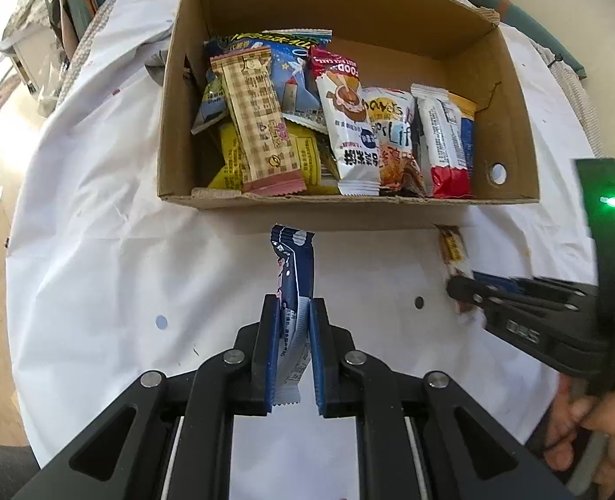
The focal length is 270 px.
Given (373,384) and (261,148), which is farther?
(261,148)

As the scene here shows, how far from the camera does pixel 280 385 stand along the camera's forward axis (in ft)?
0.38

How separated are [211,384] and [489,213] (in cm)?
30.8

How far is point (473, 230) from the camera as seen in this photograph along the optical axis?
24.0 cm

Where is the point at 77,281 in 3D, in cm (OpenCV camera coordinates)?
(-17.4, 2.7, 15.0)

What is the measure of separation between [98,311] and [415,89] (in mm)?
306

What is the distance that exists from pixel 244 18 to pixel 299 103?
12.5 cm

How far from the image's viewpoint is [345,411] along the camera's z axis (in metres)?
0.07

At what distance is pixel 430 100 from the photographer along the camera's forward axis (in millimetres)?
183

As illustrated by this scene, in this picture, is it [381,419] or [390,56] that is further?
[390,56]

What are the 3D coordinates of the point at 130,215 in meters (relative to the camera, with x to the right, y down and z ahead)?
(-0.139, -0.025, 0.179)

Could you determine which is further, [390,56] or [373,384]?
[390,56]

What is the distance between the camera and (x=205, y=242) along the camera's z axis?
0.612ft

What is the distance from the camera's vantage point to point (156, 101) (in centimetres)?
21.8

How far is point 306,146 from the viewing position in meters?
0.17

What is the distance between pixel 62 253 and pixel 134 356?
10.8cm

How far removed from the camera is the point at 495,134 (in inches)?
7.89

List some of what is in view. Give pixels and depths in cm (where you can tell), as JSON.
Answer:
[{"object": "cardboard box", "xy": [348, 208]}, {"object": "white sheet", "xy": [116, 262], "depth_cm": 16.4}, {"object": "dark blue snack packet", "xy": [293, 262], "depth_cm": 13.0}, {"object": "bar", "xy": [454, 249], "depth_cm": 20.1}]
